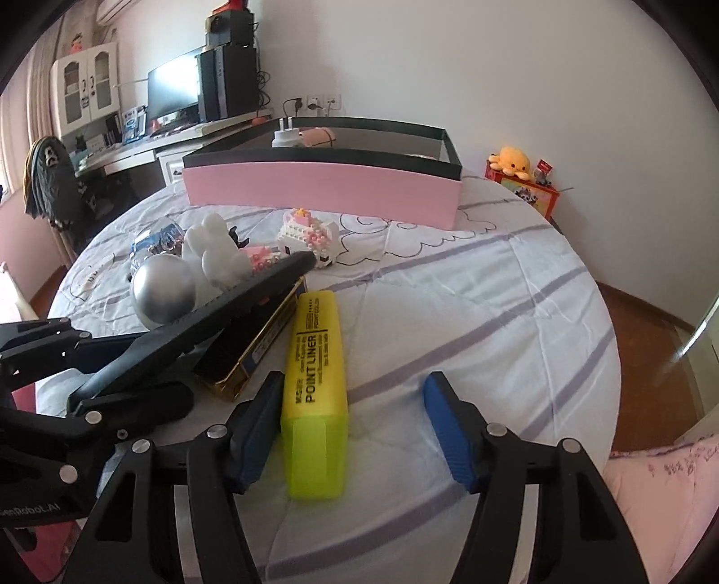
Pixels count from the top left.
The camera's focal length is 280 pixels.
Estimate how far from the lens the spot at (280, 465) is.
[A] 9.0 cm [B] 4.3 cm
A
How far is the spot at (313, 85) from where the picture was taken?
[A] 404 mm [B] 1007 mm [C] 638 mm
B
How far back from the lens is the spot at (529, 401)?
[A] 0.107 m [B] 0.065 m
A
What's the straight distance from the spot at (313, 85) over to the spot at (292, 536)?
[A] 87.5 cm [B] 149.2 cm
B
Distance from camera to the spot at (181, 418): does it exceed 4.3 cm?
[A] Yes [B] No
A
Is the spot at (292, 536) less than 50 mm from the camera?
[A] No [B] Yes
A
